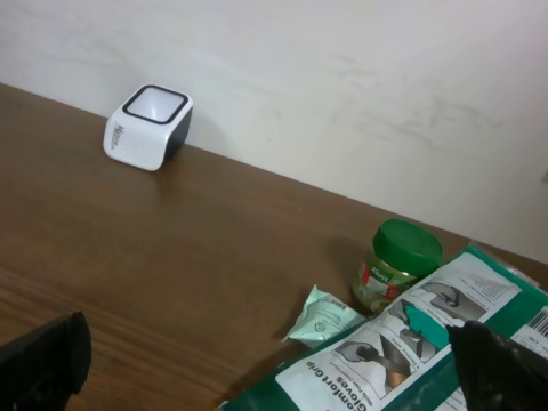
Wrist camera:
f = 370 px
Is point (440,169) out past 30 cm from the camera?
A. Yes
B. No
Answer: A.
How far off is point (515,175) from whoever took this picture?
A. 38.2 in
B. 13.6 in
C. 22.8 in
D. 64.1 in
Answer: C.
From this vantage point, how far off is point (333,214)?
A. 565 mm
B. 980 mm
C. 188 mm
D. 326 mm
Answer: A.
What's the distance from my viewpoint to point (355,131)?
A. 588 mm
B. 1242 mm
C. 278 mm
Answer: A.
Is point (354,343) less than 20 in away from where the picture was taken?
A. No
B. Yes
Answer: B.
